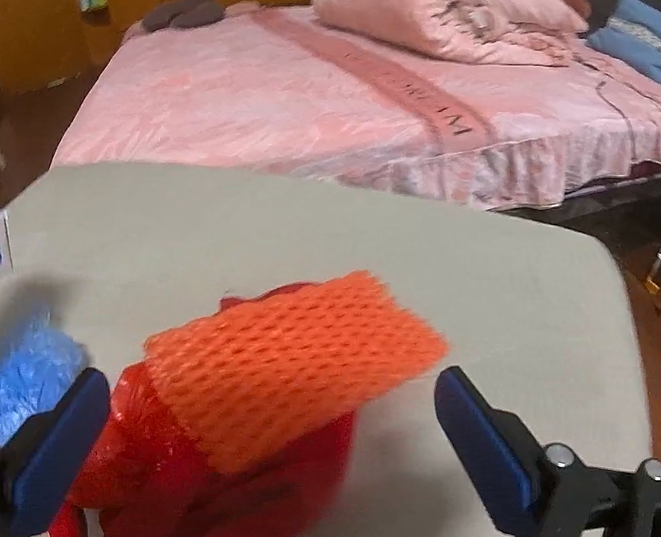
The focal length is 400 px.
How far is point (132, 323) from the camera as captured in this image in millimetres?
217

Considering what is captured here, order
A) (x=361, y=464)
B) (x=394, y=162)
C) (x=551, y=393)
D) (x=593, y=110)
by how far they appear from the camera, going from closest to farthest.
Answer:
(x=361, y=464) < (x=551, y=393) < (x=394, y=162) < (x=593, y=110)

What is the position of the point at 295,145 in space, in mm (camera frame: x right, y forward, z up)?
(-46, 537, 171)

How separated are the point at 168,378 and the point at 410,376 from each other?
0.102m

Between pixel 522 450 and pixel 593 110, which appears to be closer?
pixel 522 450

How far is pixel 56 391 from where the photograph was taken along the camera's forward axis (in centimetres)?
14.8

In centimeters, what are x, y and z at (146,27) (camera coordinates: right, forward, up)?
(-75.4, 135.4, 104.5)

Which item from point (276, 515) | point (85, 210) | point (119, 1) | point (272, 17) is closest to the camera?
point (276, 515)

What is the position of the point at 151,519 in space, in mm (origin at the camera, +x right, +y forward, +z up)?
(-63, 117, -96)

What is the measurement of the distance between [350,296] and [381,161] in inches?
16.71

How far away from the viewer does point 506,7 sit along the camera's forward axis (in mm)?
806

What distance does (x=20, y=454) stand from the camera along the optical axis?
5.6cm

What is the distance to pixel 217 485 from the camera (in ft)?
0.438

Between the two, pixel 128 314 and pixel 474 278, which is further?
pixel 474 278

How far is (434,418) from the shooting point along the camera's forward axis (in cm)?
18.1

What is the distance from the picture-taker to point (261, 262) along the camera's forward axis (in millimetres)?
256

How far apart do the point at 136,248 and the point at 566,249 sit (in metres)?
0.327

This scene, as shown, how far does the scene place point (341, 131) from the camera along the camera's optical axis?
56.2 centimetres

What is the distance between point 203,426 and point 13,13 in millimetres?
3913

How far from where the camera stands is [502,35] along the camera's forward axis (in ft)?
2.804

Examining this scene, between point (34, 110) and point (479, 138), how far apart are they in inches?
118.31

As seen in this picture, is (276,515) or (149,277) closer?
(276,515)

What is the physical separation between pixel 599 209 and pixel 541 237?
771 millimetres
